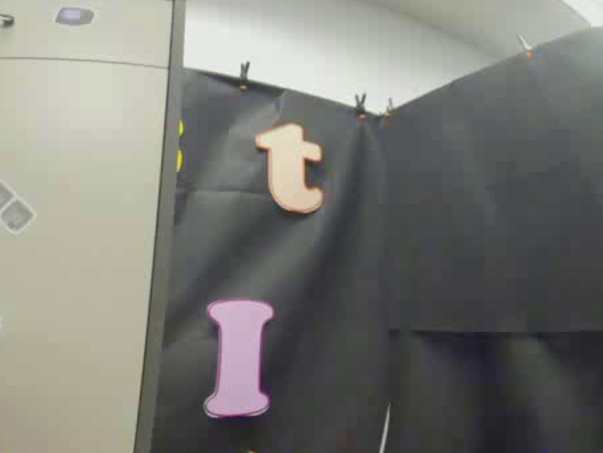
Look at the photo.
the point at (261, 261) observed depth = 107 centimetres
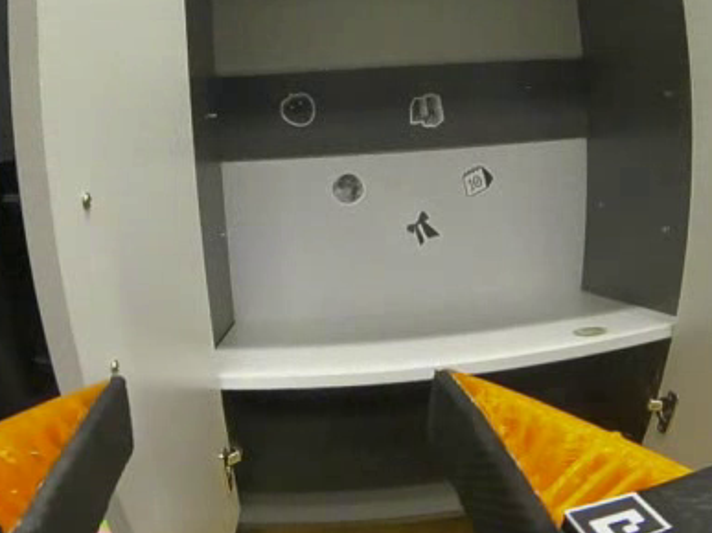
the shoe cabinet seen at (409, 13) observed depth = 60 centimetres
